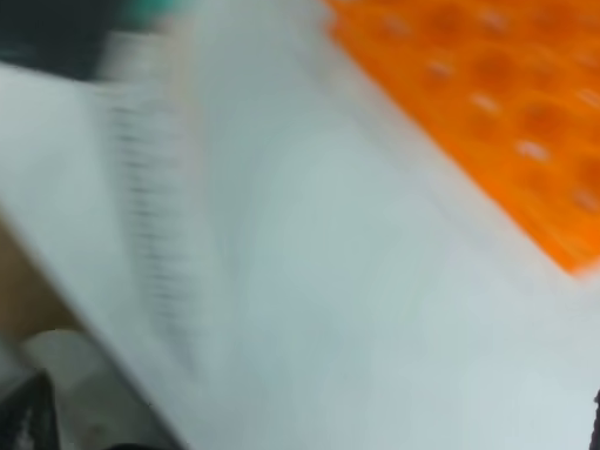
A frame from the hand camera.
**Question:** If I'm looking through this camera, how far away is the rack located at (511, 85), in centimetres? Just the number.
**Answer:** 34.9

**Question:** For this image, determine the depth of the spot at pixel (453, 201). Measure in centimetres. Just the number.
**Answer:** 39.4

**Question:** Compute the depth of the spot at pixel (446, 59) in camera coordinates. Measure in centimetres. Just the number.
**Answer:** 35.2

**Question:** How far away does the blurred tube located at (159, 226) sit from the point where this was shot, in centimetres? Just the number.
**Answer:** 39.9

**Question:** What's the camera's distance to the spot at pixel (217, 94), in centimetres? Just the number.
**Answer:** 42.8

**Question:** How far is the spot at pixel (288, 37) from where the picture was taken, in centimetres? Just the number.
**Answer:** 42.2

